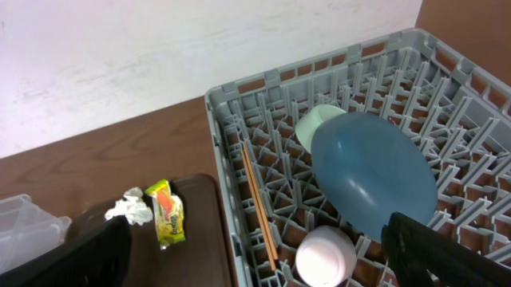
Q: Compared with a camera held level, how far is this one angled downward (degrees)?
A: 51
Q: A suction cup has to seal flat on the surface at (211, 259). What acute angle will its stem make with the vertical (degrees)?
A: 2
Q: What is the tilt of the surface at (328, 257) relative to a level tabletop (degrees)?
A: 18
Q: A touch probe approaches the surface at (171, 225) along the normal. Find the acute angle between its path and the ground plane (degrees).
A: 87
